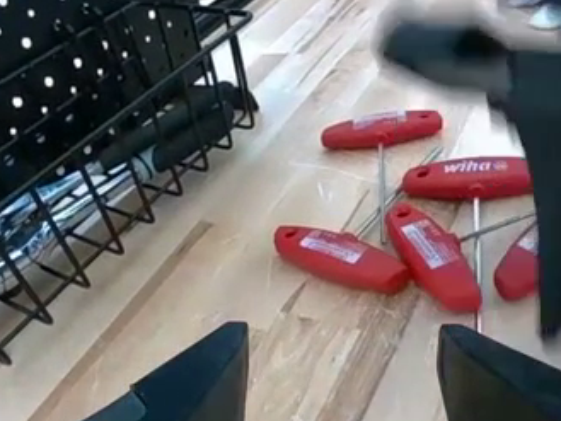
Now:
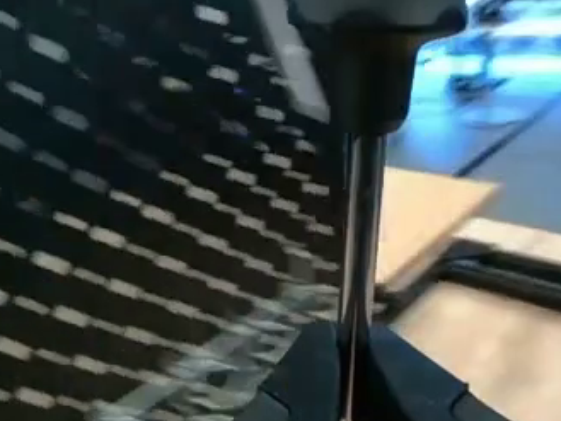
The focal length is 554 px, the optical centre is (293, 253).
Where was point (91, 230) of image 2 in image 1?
out of view
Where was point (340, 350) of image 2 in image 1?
on the gripper
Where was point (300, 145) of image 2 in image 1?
out of view
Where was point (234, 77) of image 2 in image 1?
out of view
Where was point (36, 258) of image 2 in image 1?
out of view
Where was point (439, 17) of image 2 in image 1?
moved
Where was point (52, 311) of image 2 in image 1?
out of view
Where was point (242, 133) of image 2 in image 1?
out of view
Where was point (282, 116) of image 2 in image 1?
out of view
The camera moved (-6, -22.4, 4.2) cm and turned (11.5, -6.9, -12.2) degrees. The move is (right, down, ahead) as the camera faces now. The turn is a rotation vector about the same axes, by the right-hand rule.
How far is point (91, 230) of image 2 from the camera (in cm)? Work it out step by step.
In image 1: out of view, so can't triangulate
Estimated depth ≈ 22.8 cm
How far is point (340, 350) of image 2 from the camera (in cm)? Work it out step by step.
In image 1: it moves with the camera, so can't triangulate
Estimated depth ≈ 9.2 cm
